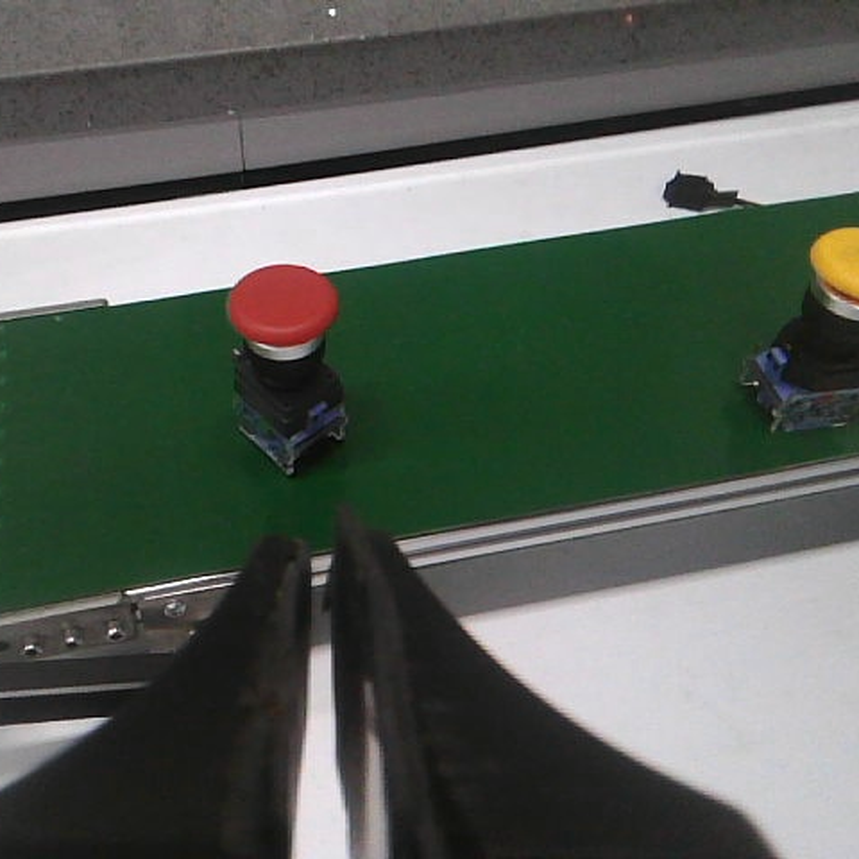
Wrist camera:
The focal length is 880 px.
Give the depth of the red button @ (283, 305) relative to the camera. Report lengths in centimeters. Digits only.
29.3
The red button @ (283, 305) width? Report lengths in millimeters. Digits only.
37
